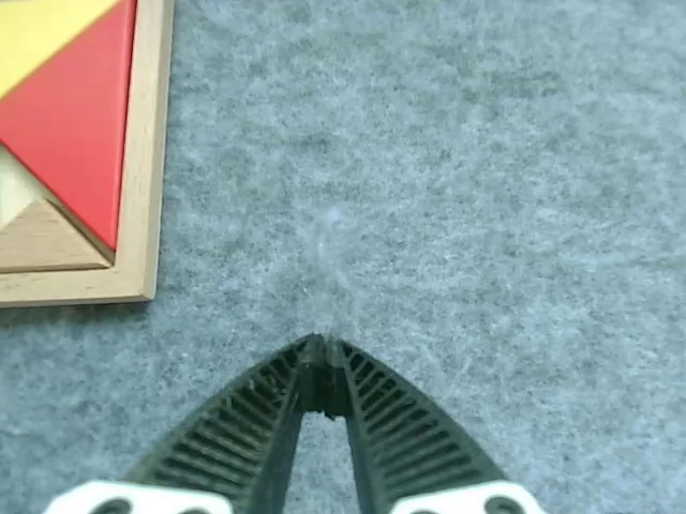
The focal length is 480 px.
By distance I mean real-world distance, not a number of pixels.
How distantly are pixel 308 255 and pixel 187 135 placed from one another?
6.1cm

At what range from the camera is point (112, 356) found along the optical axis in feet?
0.484

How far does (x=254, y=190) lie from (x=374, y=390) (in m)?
0.086

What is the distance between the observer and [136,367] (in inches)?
5.76

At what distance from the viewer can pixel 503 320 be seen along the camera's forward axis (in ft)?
0.485

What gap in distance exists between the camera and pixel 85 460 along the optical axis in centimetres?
13.9

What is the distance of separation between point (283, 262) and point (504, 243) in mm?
71

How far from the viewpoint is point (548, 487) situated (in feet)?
0.444

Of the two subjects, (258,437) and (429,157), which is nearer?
(258,437)

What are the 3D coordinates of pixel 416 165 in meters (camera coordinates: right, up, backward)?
(0.020, 0.031, -0.162)

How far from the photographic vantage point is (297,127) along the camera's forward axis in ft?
0.546

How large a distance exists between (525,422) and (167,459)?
10.0cm

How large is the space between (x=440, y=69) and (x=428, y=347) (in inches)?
3.83

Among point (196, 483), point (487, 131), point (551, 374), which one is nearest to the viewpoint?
point (196, 483)

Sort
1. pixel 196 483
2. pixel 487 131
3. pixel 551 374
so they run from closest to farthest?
1. pixel 196 483
2. pixel 551 374
3. pixel 487 131

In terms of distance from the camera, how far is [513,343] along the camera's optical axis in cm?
14.6

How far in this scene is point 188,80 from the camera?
17.3cm

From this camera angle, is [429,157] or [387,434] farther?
[429,157]

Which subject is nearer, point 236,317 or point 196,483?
point 196,483

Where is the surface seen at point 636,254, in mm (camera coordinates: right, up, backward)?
(88, 1, -152)

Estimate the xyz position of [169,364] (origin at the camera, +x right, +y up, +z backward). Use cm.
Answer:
(-5.6, -3.2, -14.6)

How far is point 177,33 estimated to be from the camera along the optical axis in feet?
0.586

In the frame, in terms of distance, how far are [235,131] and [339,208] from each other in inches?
1.82
